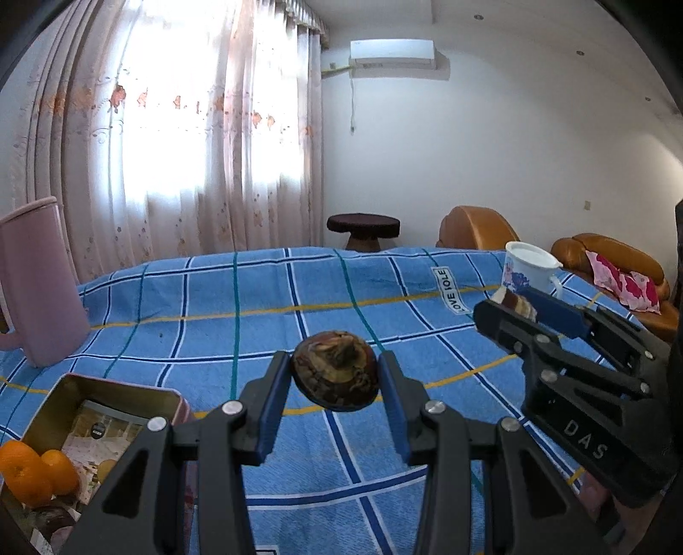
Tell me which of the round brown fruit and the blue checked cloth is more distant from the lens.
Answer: The blue checked cloth
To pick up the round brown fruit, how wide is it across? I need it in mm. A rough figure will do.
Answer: 37 millimeters
